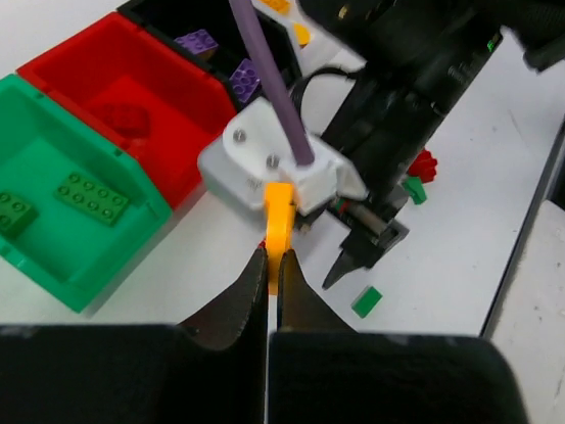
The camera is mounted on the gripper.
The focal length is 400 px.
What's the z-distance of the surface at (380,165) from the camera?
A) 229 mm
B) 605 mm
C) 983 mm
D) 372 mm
A
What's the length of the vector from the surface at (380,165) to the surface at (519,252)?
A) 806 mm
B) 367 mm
B
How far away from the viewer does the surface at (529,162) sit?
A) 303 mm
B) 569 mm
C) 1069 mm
B
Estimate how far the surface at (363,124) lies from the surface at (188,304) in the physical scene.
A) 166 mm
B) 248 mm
B
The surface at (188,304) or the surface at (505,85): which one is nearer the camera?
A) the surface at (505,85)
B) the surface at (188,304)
B
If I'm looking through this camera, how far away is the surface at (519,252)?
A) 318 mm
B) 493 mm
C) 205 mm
B
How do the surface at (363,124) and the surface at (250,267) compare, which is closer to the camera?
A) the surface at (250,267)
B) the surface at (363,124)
A
